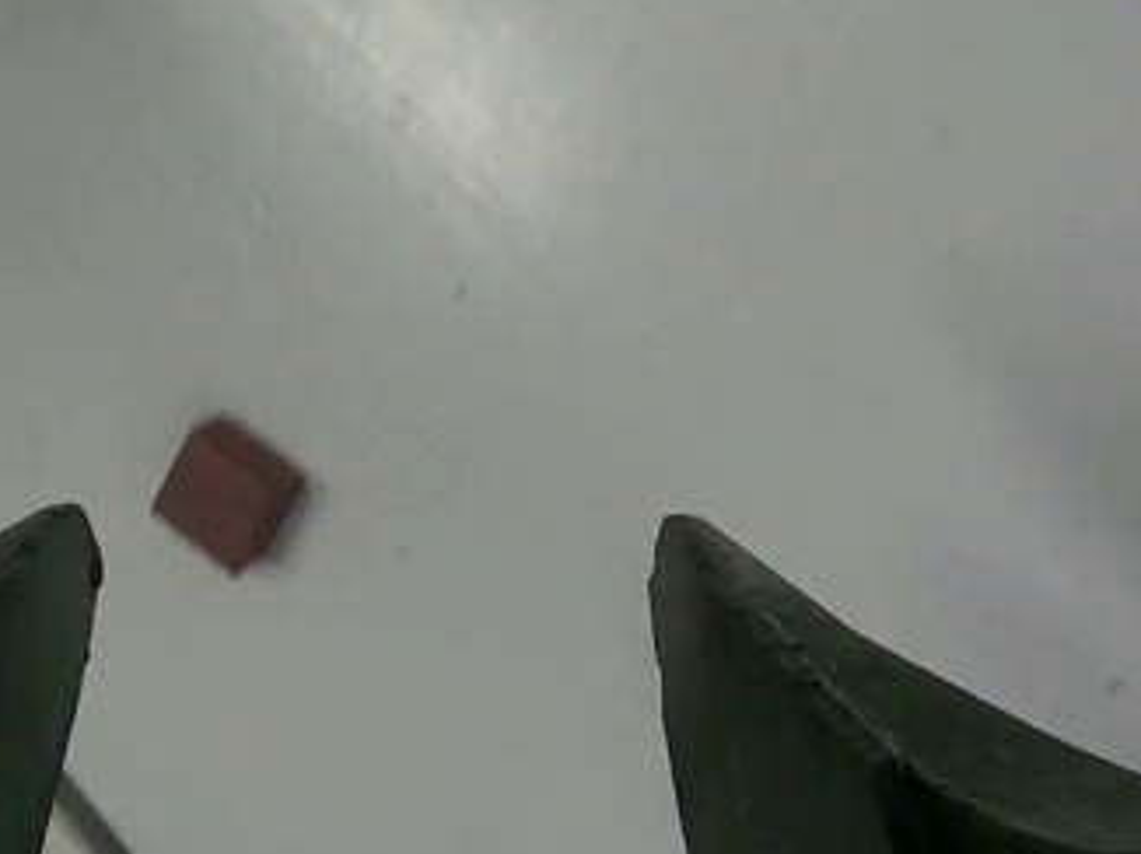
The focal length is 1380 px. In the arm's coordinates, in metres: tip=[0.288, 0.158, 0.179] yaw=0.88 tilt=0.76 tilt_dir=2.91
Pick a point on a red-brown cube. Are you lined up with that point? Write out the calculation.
Red-brown cube: at (229, 498)
Spot straight below the gripper: (701, 304)
Gap right in the image ~ -0.114 m
Gap up in the image ~ -0.055 m
Image right, in the arm's axes = (cos(yaw), sin(yaw)) = (cos(0.88), sin(0.88)) = (0.637, 0.771)
Image up, in the arm's axes = (-sin(yaw), cos(yaw)) = (-0.771, 0.637)
Move = gap right * image right + gap up * image up = -0.114 * (0.637, 0.771) + (-0.055) * (-0.771, 0.637) = (-0.030, -0.123) m
New position = tip + move = (0.288, 0.158) + (-0.030, -0.123) = (0.258, 0.035) m
Length of the move = sqrt((-0.030)**2 + (-0.123)**2) = 0.127 m
Lined up (within 0.02 m)? 0.127 >= 0.02, so no
